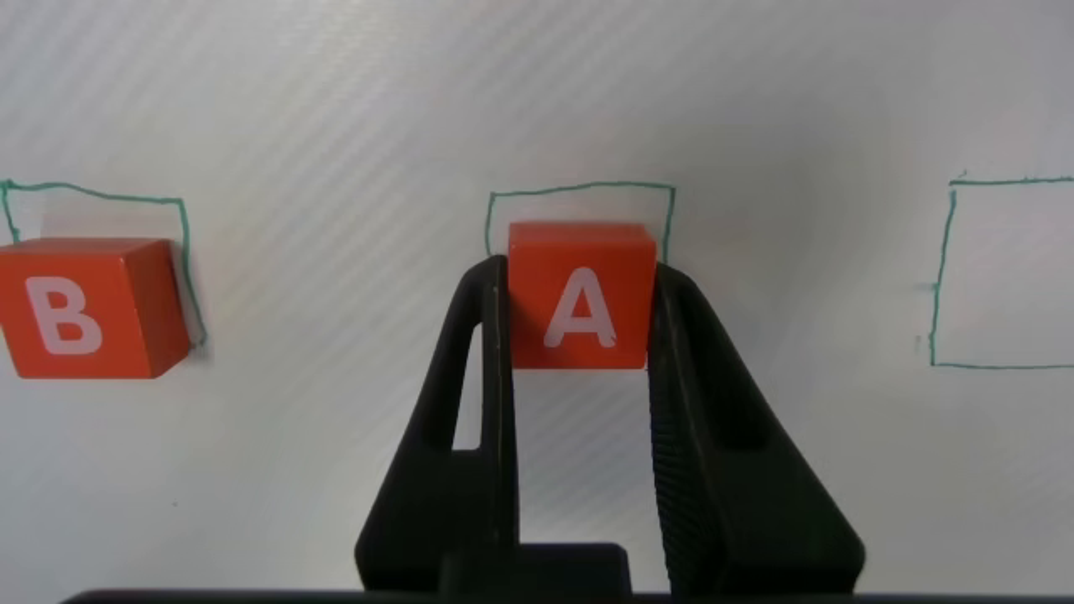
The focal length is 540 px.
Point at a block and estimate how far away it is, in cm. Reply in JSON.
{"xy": [91, 312], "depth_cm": 11.5}
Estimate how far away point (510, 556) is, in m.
0.062
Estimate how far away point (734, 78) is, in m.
0.115
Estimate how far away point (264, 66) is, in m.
0.113
